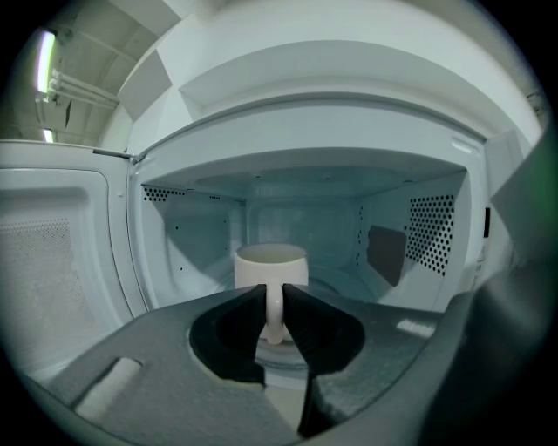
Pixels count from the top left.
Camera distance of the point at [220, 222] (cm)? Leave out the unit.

28.1

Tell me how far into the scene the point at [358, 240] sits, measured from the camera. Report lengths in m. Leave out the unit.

0.267

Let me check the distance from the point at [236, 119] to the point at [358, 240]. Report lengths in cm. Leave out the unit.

30.8

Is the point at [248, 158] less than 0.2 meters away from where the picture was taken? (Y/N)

Y

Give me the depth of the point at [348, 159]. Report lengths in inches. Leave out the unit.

2.6

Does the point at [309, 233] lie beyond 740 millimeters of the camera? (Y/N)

N

